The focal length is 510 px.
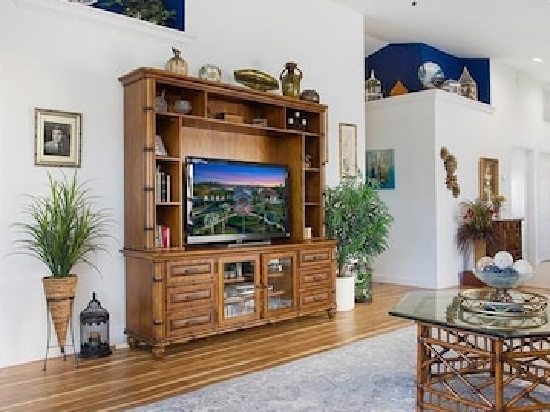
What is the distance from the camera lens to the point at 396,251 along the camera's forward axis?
699 cm

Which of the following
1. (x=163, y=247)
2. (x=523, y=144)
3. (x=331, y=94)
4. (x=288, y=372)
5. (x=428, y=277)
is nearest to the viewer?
(x=288, y=372)

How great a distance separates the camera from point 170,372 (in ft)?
10.9

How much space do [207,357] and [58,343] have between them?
1.05 meters

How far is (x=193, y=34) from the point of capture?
4448 mm

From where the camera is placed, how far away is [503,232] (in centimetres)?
695

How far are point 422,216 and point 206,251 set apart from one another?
12.3ft

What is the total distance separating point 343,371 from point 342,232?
7.26ft

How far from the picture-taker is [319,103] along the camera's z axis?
5034mm

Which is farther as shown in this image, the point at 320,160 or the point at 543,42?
the point at 543,42

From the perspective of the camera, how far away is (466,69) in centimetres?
752

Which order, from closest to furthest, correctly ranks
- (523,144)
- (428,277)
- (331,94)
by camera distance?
(331,94)
(428,277)
(523,144)

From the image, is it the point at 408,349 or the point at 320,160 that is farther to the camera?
the point at 320,160

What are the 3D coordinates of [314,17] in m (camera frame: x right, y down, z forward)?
(0.43, -1.98, 5.45)

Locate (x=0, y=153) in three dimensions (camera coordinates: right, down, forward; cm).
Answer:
(-184, -35, 353)

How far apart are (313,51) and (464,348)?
149 inches

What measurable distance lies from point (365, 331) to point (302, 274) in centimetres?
74

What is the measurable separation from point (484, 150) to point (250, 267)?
4860 millimetres

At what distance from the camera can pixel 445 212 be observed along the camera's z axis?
6731 millimetres

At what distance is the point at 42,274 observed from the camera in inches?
146

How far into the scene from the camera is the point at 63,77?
3.81m

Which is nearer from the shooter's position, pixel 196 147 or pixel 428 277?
pixel 196 147

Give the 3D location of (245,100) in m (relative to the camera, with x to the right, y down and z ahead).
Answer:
(-0.25, -0.92, 4.53)
